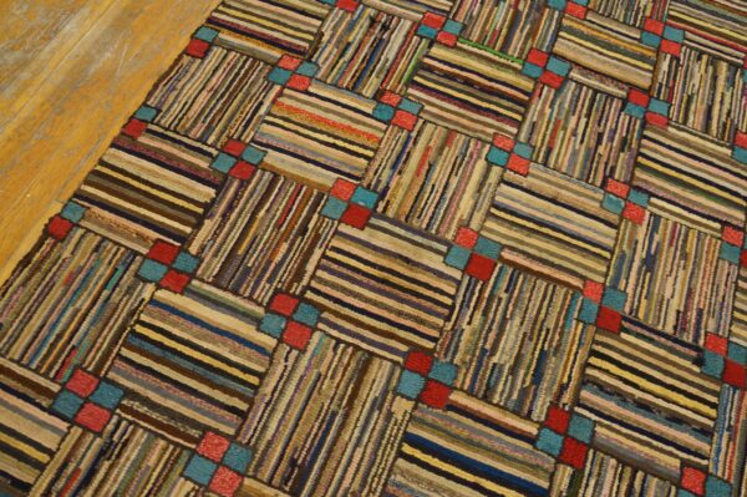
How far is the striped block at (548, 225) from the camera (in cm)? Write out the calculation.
Endpoints: (491, 200), (612, 249)
True size ≈ 26.7 cm
Size in pixels = √((612 − 491)² + (249 − 200)²) = 131 px
Focal length ≈ 580 px
Distance = focal length × true size ÷ size in pixels = 580 × 26.7 ÷ 131 = 118.2 cm
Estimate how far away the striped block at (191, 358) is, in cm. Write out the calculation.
Endpoints: (134, 323), (259, 388)
True size ≈ 24.4 cm
Size in pixels = √((259 − 134)² + (388 − 323)²) = 141 px
Distance = focal length × true size ÷ size in pixels = 580 × 24.4 ÷ 141 = 100.4 cm
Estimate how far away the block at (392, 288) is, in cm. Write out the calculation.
Endpoints: (319, 260), (449, 314)
True size ≈ 26.6 cm
Size in pixels = √((449 − 319)² + (314 − 260)²) = 141 px
Distance = focal length × true size ÷ size in pixels = 580 × 26.6 ÷ 141 = 109.4 cm
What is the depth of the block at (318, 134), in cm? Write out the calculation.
Endpoints: (266, 113), (374, 154)
True size ≈ 24.5 cm
Size in pixels = √((374 − 266)² + (154 − 113)²) = 116 px
Distance = focal length × true size ÷ size in pixels = 580 × 24.5 ÷ 116 = 122.5 cm
